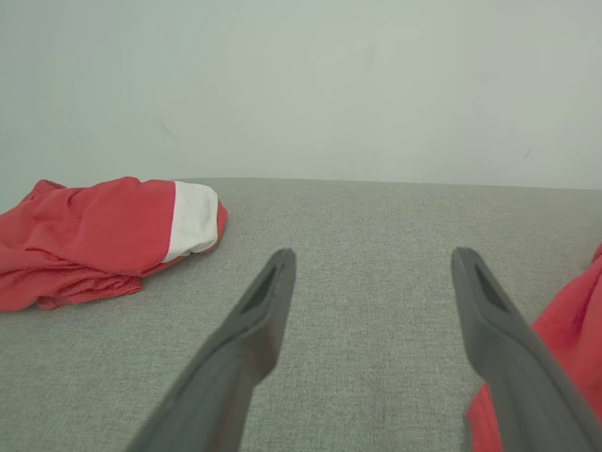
i need the depth for the bunched cloth at (88, 236)
(in meters)
The distance from the camera to the bunched cloth at (88, 236) comes out to 0.310 metres.
In this picture, how far from the camera is pixel (47, 145)? (in meters)
Seen from the camera, pixel (47, 145) lies at a depth of 0.701 metres.
How far is pixel (235, 334) from where the picture was taken? (in meters)
Seen from the camera, pixel (235, 334) lies at a depth of 0.081 metres.
which of pixel (398, 422) and pixel (146, 223) does the camera see from farther away
Measured from the camera, the farther of pixel (398, 422) and pixel (146, 223) is pixel (146, 223).
Which lies at a shorter distance from the camera: pixel (165, 27) or pixel (470, 297)?
Looking at pixel (165, 27) and pixel (470, 297), the camera sits closer to pixel (470, 297).
Tell me the distance from the viewpoint to pixel (403, 212). (in meters)
The estimated depth of pixel (403, 212) from the camera is 0.385 metres.
